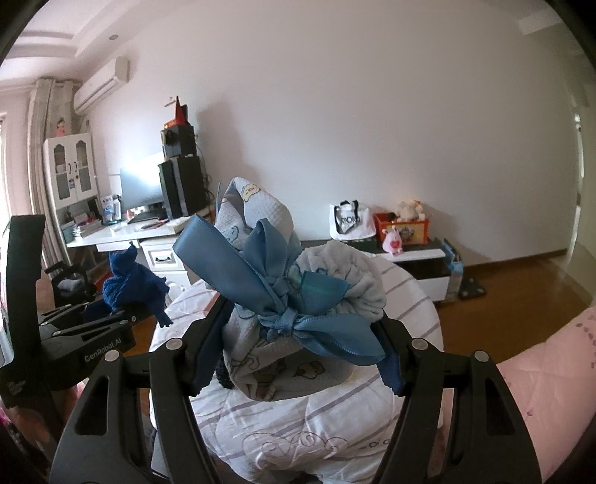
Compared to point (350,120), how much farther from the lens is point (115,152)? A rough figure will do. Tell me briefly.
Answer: Around 0.2 meters deeper.
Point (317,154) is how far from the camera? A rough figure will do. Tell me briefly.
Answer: That's 1.5 meters.
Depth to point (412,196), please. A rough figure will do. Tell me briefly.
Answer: Looks like 1.5 meters.
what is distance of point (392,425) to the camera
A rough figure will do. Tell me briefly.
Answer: 0.2 meters from the camera.
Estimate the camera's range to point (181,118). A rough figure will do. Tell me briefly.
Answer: It's roughly 1.3 meters from the lens.
